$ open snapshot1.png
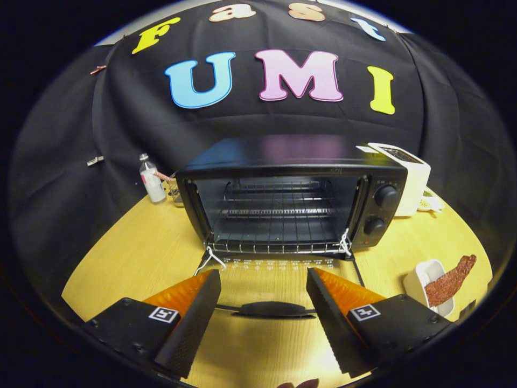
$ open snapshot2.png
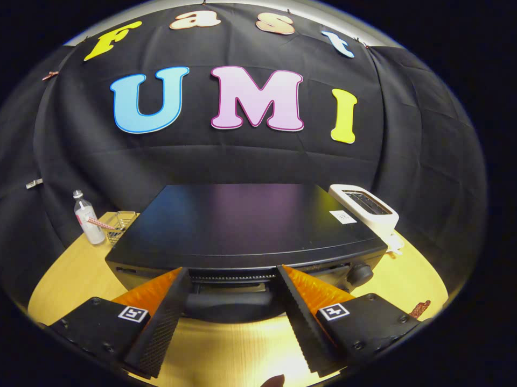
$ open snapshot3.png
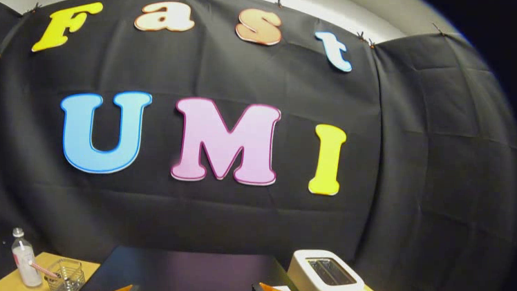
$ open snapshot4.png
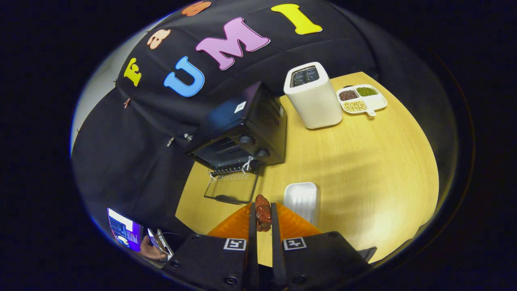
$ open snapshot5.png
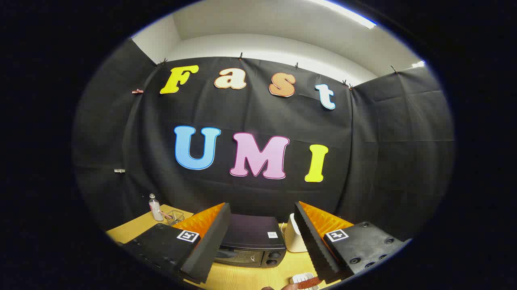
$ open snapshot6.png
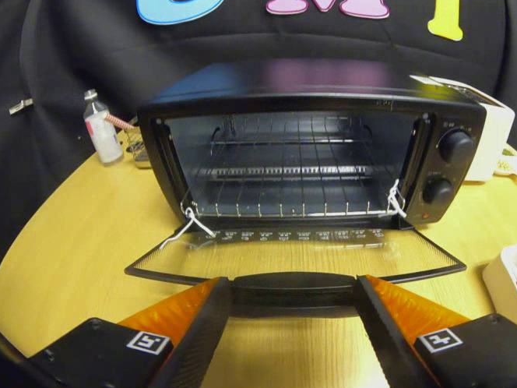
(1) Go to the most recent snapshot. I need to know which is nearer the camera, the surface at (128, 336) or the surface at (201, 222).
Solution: the surface at (128, 336)
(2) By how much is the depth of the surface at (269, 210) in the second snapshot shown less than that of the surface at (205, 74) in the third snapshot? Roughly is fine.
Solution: 0.55 m
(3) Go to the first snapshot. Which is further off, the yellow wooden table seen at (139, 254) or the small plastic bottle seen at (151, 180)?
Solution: the small plastic bottle
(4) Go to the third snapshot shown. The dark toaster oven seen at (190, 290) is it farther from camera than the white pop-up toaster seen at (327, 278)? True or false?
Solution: false
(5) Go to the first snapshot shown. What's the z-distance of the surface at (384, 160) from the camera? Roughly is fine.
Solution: 0.21 m
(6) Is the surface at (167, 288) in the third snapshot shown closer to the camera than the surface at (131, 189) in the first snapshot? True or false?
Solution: true
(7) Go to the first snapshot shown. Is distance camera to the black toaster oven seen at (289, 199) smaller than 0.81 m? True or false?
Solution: true
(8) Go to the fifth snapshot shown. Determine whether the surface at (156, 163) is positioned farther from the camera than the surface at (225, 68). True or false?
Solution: false
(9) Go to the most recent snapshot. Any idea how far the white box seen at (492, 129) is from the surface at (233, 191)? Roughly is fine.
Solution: 0.42 m
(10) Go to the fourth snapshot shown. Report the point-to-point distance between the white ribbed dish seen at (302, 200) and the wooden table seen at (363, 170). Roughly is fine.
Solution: 0.16 m
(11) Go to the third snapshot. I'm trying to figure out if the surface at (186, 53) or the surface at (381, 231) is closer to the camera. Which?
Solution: the surface at (186, 53)
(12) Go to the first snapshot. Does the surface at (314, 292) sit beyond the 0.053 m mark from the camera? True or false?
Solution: true
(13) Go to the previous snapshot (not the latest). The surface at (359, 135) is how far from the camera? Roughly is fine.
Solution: 0.97 m
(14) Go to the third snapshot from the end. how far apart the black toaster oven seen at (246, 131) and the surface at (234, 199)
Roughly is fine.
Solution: 0.28 m
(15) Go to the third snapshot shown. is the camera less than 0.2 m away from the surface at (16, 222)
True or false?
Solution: false
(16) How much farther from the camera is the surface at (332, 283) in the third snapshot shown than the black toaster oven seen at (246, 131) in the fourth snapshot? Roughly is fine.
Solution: 0.08 m
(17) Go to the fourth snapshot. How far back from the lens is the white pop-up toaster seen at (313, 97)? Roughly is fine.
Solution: 0.27 m
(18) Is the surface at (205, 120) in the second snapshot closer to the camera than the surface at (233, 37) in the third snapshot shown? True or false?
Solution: true
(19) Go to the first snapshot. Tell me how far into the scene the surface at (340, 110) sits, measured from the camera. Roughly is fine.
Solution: 0.63 m
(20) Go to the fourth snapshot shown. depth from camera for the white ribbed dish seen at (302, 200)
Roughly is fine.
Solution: 0.26 m
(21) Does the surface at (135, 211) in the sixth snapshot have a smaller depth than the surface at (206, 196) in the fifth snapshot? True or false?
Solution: true
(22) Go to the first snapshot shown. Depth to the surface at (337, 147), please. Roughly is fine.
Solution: 0.27 m
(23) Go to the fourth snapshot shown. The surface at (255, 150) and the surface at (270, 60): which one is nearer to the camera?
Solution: the surface at (255, 150)
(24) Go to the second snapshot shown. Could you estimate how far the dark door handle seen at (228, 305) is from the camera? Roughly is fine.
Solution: 0.11 m
